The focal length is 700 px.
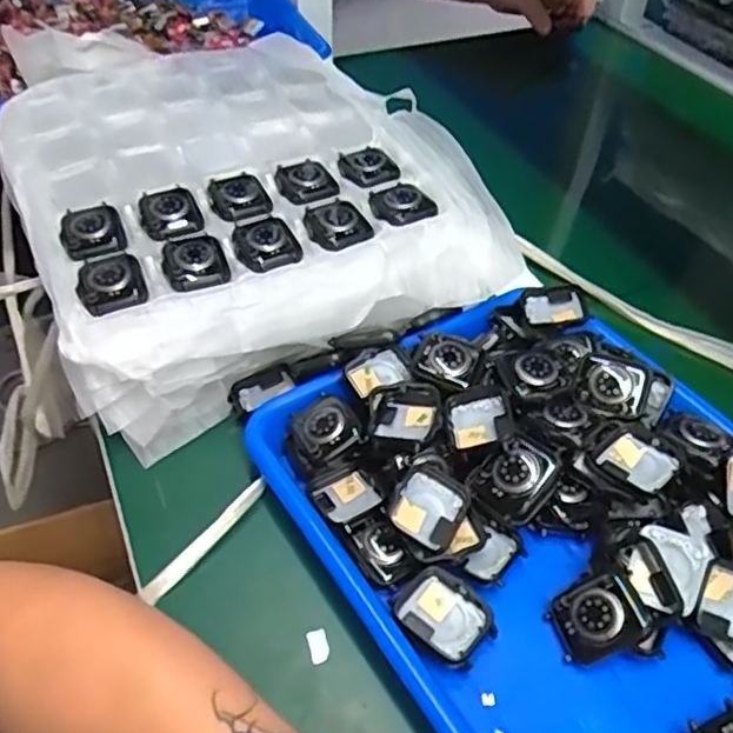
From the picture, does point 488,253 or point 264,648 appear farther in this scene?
point 488,253

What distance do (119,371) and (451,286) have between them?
0.216 meters

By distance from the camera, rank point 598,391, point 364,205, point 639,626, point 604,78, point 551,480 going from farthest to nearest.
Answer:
point 604,78, point 364,205, point 598,391, point 551,480, point 639,626

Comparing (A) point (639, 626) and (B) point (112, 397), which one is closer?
(A) point (639, 626)

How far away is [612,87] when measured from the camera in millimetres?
937

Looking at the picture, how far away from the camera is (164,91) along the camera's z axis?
0.578 metres

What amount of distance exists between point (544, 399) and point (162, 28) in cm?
55.3

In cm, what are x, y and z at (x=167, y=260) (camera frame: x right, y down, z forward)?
(-12.2, -6.5, 43.0)

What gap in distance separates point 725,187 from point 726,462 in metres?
0.636

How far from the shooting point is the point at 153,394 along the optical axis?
1.364 ft

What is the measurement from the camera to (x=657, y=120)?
923mm

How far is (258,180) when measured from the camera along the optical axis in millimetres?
497

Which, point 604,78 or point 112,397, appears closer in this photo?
point 112,397

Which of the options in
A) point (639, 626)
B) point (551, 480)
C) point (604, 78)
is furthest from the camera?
point (604, 78)

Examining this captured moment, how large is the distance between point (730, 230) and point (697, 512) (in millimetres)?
641

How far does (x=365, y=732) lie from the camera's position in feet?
1.055

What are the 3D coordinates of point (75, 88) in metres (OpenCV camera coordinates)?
(-0.239, -0.228, 0.579)

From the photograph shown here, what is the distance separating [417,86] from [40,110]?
1.699ft

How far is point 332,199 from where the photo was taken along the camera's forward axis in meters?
0.477

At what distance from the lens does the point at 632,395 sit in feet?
1.341

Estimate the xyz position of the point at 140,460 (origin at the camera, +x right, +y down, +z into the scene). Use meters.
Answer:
(-0.136, 0.057, 0.414)

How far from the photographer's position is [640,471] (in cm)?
38.1

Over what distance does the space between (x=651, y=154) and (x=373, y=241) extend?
0.664 metres
